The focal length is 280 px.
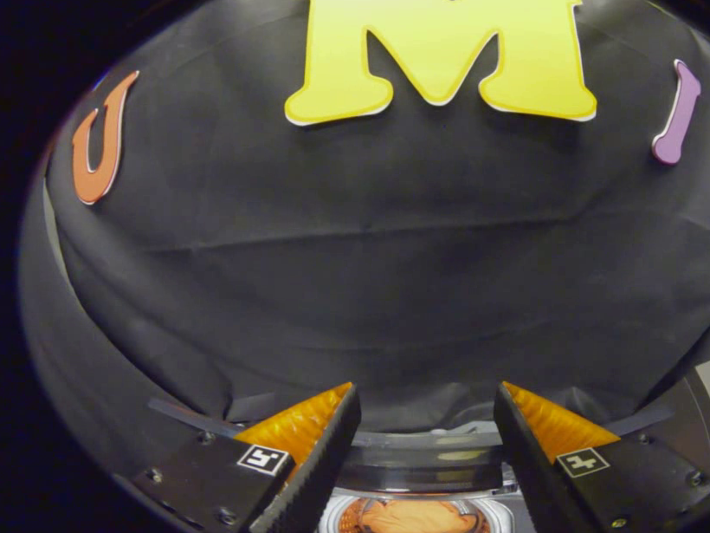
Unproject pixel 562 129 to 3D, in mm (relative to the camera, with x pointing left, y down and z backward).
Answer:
(-239, -209, -236)

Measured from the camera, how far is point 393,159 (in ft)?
1.007

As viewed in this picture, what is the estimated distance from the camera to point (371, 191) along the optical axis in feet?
1.117

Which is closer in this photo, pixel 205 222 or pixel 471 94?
pixel 471 94

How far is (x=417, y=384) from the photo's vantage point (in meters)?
0.651

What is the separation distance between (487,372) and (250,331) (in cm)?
58.2

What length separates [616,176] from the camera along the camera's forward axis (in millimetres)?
252

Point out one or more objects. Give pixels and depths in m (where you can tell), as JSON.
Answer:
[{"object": "black cloth wall", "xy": [409, 278], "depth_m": 0.427}, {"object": "washing machine lid", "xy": [427, 462]}]

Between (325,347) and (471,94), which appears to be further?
(325,347)

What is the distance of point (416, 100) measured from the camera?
0.832 ft

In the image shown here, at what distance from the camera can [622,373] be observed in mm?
490

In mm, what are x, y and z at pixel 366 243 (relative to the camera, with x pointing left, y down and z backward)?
(-16, -37, -393)

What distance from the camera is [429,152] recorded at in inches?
11.59

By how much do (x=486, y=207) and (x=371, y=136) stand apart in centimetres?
18.3

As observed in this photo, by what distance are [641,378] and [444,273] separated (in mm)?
814

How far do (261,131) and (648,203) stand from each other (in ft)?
2.012

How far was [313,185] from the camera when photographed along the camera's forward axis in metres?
0.343

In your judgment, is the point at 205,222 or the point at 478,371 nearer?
the point at 205,222
